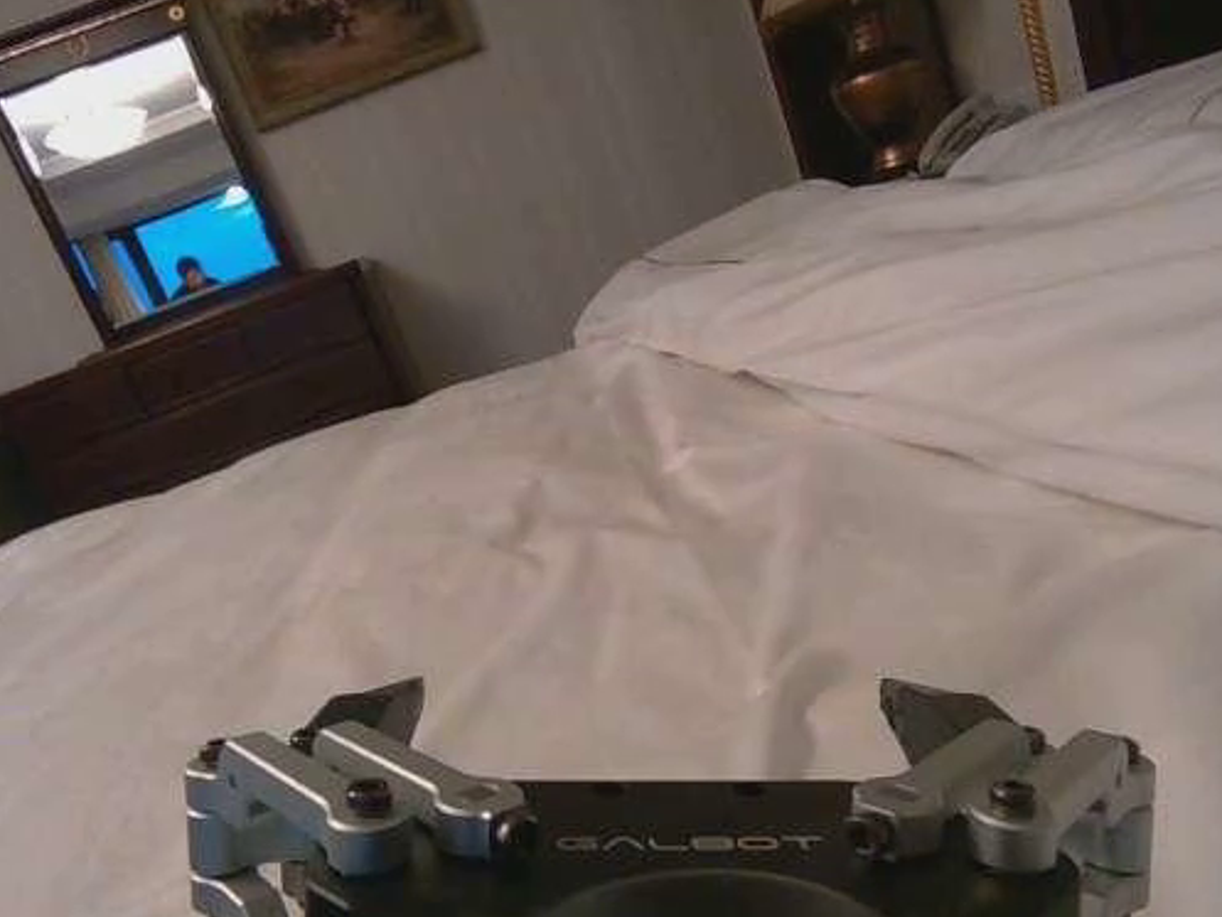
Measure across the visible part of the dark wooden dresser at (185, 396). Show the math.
Actual size ≈ 108.7 cm
Opposite edges: (24, 455), (373, 329)
Size in pixels = √((373 − 24)² + (455 − 329)²) = 371 px
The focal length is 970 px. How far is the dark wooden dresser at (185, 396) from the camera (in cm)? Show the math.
Depth = focal length × actual size ÷ size in pixels = 970 × 108.7 ÷ 371 = 284.2 cm
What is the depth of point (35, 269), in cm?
311.7
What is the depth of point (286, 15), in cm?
306.6
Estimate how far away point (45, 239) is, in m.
3.099
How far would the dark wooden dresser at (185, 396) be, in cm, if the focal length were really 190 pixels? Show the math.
Depth = focal length × actual size ÷ size in pixels = 190 × 108.7 ÷ 371 = 55.7 cm
